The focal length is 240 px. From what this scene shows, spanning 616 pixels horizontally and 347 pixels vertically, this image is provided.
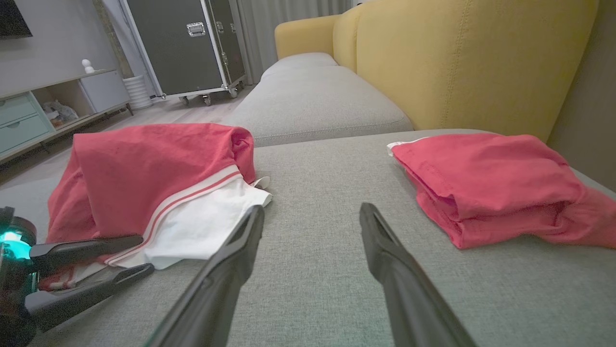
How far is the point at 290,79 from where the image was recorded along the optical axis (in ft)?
3.582

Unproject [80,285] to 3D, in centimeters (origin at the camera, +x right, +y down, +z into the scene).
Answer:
(-20.6, 8.4, 20.5)

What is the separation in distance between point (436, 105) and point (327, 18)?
8.003ft

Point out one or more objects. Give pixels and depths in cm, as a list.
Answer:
- yellow backrest (456, 58): 49.1 cm

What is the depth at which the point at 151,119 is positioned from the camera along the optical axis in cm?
238.4

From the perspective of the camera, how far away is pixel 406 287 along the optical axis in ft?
0.247

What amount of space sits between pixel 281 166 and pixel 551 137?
0.707 meters

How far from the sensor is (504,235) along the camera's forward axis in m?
0.190

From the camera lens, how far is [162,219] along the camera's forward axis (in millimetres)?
233

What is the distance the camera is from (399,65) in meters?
0.743

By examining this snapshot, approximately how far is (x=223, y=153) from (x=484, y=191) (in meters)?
0.264

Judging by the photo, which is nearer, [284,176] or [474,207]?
[474,207]

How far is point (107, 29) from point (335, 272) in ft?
12.421

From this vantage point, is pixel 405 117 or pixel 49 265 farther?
pixel 405 117

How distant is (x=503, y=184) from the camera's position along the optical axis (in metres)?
0.197

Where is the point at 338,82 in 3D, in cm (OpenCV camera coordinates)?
(12.0, -43.9, 94.0)

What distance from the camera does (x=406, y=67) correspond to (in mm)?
683
